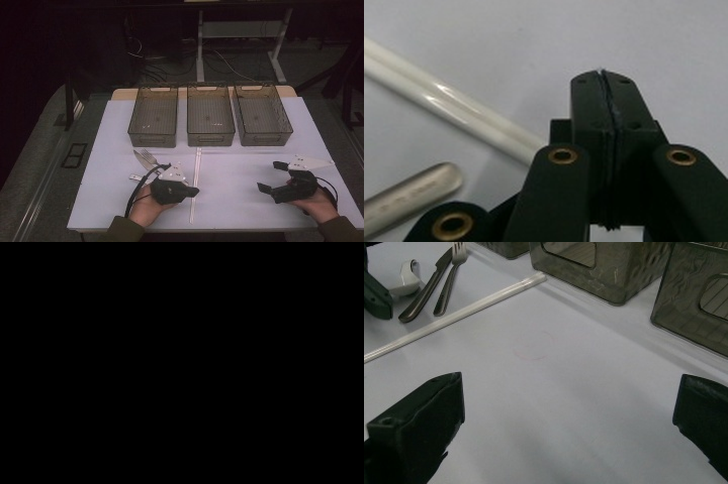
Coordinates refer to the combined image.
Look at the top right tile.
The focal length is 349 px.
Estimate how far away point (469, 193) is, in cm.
12.8
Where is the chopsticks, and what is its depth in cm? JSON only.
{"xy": [390, 74], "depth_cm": 14.9}
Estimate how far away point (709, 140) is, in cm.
15.7
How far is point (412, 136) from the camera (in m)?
0.14
